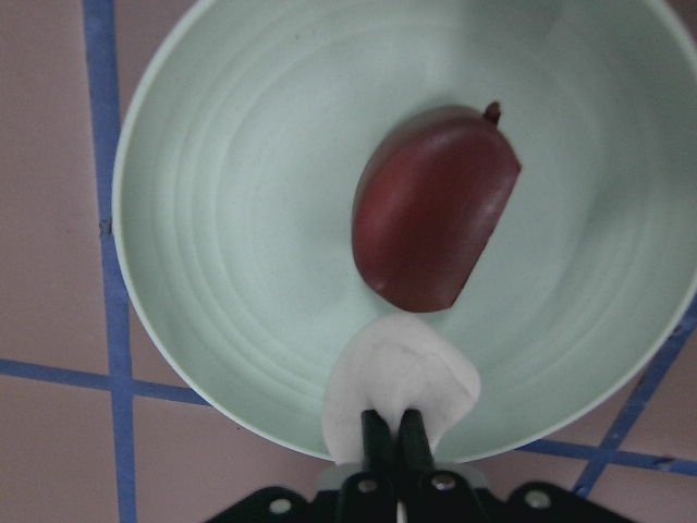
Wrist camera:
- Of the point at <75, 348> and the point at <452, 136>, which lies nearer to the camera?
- The point at <452, 136>.
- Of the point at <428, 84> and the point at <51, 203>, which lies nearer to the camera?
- The point at <428, 84>.
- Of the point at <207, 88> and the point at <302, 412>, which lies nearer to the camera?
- The point at <207, 88>.
